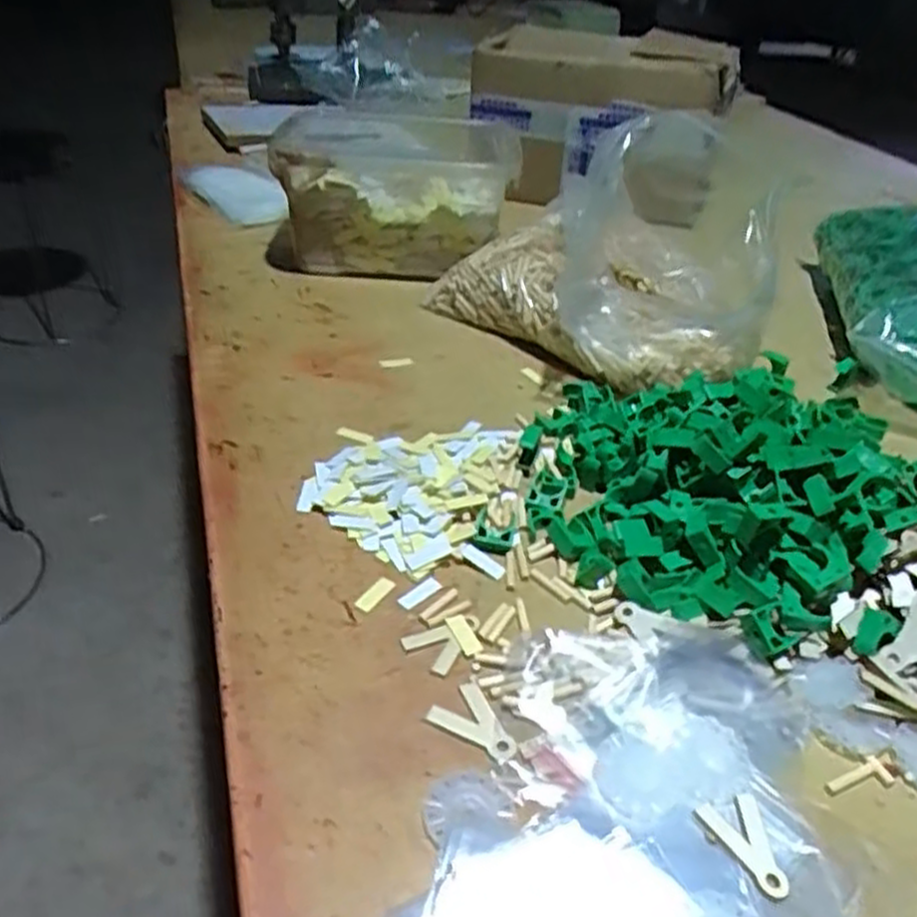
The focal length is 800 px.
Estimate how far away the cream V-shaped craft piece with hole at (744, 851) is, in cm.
34.6
